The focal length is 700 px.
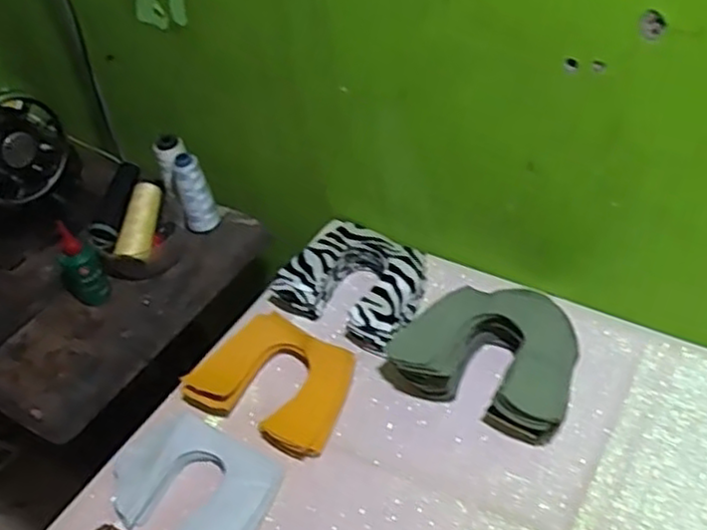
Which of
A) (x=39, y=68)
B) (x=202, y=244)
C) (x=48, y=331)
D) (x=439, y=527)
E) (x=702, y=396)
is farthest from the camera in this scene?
(x=39, y=68)

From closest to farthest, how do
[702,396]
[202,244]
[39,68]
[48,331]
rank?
1. [702,396]
2. [48,331]
3. [202,244]
4. [39,68]

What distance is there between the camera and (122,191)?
93.0cm

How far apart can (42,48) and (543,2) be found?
33.21 inches

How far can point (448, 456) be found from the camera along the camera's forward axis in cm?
68.0

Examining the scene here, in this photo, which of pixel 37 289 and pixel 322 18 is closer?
pixel 322 18

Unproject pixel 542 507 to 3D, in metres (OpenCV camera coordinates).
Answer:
(0.171, 0.219, 0.630)

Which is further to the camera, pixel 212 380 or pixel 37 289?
pixel 37 289

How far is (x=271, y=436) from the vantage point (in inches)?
27.62

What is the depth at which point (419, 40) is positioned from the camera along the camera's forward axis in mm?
696

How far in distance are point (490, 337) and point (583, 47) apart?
31.3 cm

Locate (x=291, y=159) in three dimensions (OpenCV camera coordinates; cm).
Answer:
(-8.5, -14.3, 94.7)

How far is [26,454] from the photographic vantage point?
1532mm

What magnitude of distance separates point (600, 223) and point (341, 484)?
14.64 inches

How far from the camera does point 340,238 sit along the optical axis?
0.847 metres

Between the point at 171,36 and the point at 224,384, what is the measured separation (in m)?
0.494

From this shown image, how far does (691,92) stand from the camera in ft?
1.886

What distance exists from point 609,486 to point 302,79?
1.832 ft

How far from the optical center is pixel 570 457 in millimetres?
659

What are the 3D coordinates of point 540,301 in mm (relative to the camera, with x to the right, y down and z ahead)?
(201, 39, 749)

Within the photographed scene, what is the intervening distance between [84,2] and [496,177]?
63.3 centimetres

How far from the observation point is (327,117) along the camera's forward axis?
85.2 centimetres

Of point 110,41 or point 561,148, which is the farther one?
point 110,41
